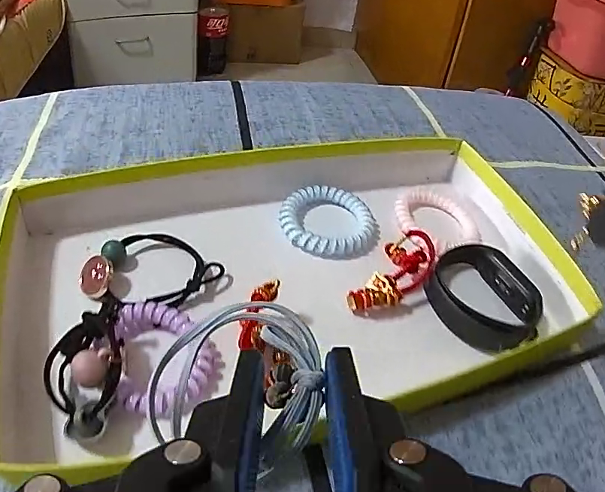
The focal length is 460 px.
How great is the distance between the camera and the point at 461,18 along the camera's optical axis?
960 mm

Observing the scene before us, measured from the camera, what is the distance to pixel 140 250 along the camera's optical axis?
9.00 inches

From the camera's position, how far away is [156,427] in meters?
0.161

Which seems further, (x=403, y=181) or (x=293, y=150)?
(x=403, y=181)

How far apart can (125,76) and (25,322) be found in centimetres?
126.2

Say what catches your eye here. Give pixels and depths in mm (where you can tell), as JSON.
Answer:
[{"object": "light blue coil hair tie", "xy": [327, 223]}, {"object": "black smart band", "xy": [488, 299]}, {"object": "grey three-drawer cabinet", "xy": [131, 1], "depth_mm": 1089}, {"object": "purple coil hair tie", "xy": [165, 359]}, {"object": "pink coil hair tie", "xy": [436, 215]}, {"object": "lime-green shallow cardboard tray", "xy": [556, 245], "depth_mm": 227}]

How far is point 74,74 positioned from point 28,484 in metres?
1.412

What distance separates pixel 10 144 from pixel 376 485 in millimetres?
328

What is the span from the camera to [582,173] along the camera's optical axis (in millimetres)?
349

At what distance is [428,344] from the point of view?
0.688 feet

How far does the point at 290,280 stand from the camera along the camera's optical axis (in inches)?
8.98

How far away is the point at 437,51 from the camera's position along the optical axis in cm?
107.7

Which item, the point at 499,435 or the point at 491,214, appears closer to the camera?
the point at 499,435

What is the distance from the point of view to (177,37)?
3.983 feet

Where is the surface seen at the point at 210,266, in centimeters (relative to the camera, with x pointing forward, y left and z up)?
(21.8, 4.4, -1.0)

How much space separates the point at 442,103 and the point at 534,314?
24.2cm

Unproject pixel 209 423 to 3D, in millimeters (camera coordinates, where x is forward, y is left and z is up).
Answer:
(89, 19, -37)

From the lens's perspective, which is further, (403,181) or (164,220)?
(403,181)
